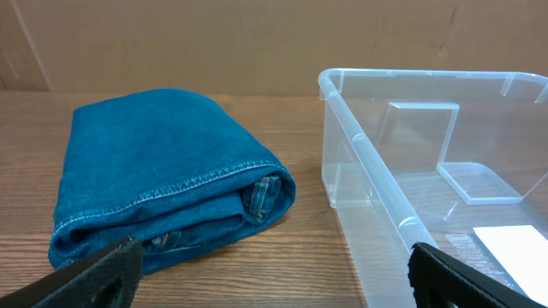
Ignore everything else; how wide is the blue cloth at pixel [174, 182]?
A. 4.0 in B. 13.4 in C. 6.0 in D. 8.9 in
D
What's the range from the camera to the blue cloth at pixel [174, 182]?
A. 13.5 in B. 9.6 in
B
